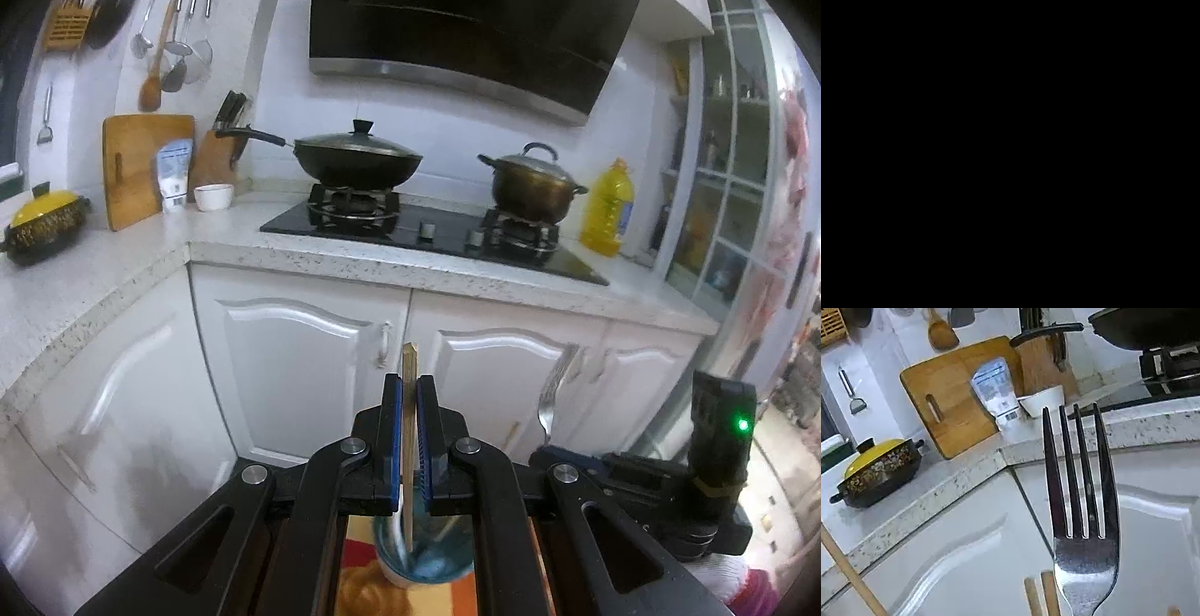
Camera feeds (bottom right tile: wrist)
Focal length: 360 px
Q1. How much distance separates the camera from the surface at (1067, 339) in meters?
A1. Looks like 1.090m.

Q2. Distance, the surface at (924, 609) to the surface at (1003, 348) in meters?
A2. Approximately 0.818m.

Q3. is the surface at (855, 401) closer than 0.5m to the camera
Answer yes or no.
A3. No.

